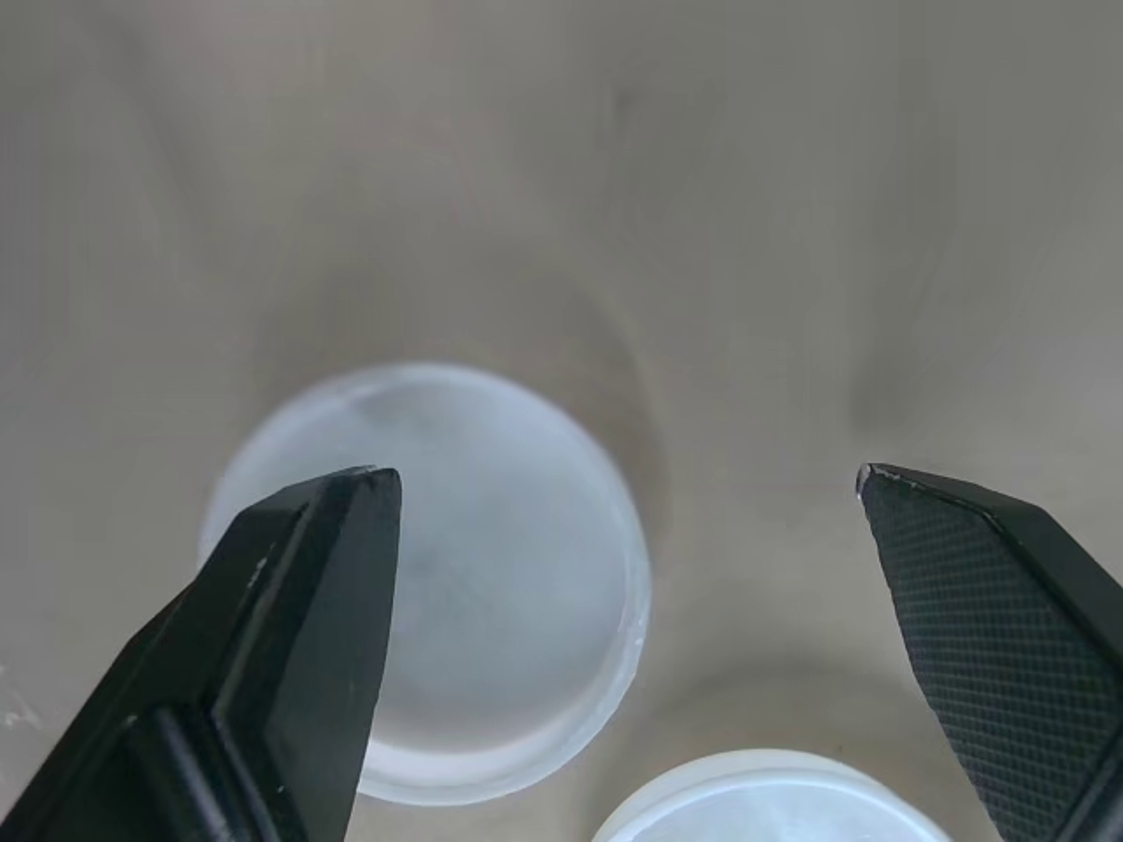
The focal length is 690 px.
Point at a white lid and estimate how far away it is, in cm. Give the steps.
Pixel: (523, 577)
Edges: (319, 388), (575, 753)
Size in pixels = √((575 − 319)² + (753 − 388)²) = 446 px
Real size ≈ 7.2 cm
Depth = focal length × real size / size in pixels = 690 × 7.2 / 446 = 11.1 cm
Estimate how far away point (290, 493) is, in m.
0.079
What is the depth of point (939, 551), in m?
0.081
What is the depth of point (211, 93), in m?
0.111
